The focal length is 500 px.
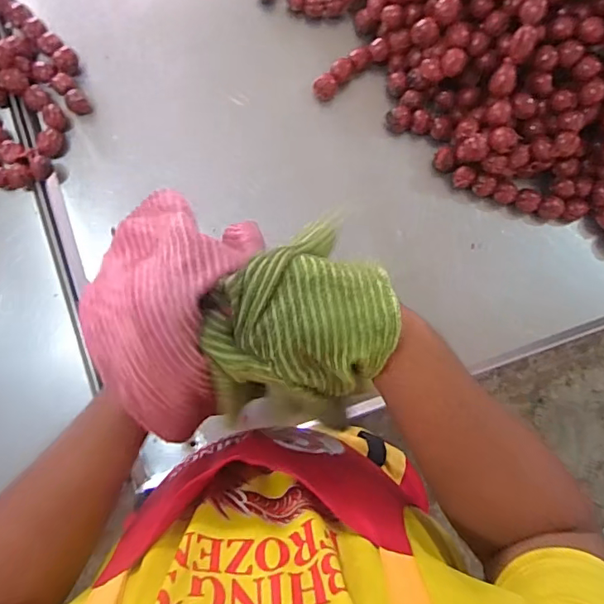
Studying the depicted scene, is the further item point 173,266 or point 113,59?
point 113,59

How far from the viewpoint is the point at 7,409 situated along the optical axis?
0.759 m

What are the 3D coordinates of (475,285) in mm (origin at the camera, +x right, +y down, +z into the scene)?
(281, -26, 812)

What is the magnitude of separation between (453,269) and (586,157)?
26.0 cm

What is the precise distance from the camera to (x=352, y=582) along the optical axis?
0.991 feet

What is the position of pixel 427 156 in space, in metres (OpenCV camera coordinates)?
(0.202, -0.234, 0.807)

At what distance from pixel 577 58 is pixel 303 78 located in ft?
1.350

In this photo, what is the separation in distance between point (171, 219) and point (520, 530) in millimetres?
388

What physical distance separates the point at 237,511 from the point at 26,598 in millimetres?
189

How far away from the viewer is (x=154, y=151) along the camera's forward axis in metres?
0.836

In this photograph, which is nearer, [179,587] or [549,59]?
[179,587]

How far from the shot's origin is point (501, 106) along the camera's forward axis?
2.396 feet

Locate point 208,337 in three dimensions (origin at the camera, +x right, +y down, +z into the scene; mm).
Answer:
(-70, 26, 375)

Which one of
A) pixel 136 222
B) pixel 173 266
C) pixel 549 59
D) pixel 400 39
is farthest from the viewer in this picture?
pixel 400 39

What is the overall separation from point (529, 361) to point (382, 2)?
1.197 meters

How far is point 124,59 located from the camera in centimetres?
81.9

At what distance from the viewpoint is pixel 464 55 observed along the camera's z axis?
753 mm

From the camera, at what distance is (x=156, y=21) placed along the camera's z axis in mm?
831

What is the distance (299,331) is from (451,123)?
56.3cm

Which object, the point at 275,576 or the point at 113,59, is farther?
the point at 113,59

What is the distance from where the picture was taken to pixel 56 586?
413 mm

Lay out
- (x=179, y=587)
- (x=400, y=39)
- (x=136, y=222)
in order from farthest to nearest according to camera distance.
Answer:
(x=400, y=39) > (x=136, y=222) > (x=179, y=587)

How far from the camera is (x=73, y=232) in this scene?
2.550 feet
